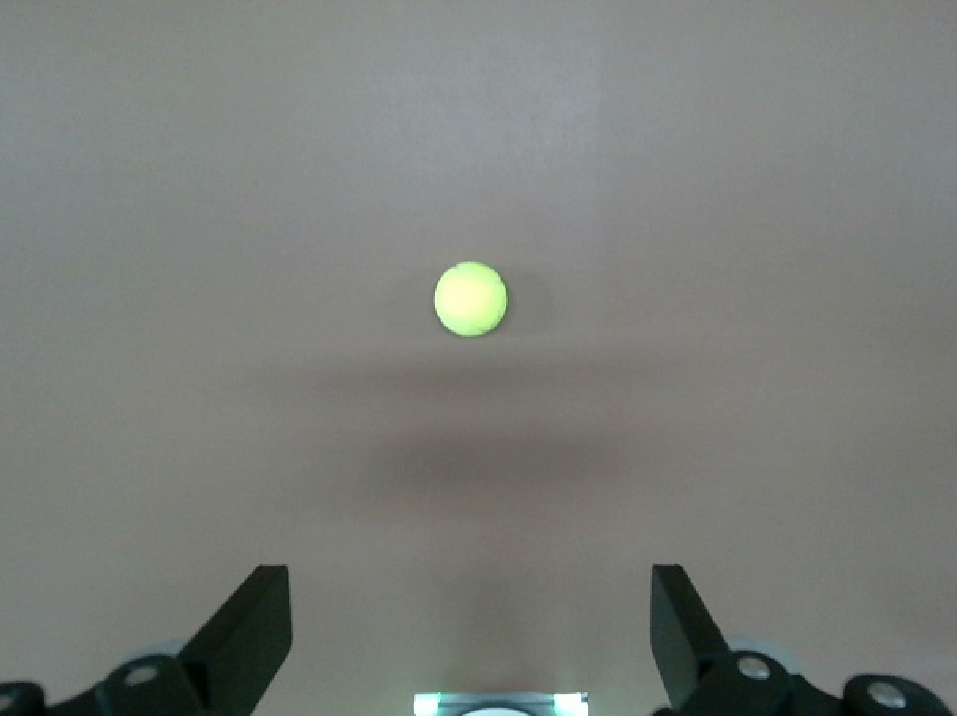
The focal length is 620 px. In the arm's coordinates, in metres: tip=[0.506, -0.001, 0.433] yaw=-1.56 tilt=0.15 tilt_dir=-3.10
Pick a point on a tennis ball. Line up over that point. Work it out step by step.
Tennis ball: at (472, 297)
Spot straight below the gripper: (496, 309)
Error right in the image ≈ -0.021 m
Error up in the image ≈ 0.012 m
Image right, in the arm's axes = (cos(yaw), sin(yaw)) = (cos(-1.56), sin(-1.56)) = (0.011, -1.000)
Image up, in the arm's axes = (-sin(yaw), cos(yaw)) = (1.000, 0.011)
Move = error right × image right + error up × image up = -0.021 × (0.011, -1.000) + 0.012 × (1.000, 0.011) = (0.012, 0.021) m
Goal = tip + move = (0.506, -0.001) + (0.012, 0.021) = (0.518, 0.020) m
Length of the move = √(0.012² + 0.021²) = 0.024 m
Already lined up (within 0.02 m)? 0.024 ≥ 0.02, so no
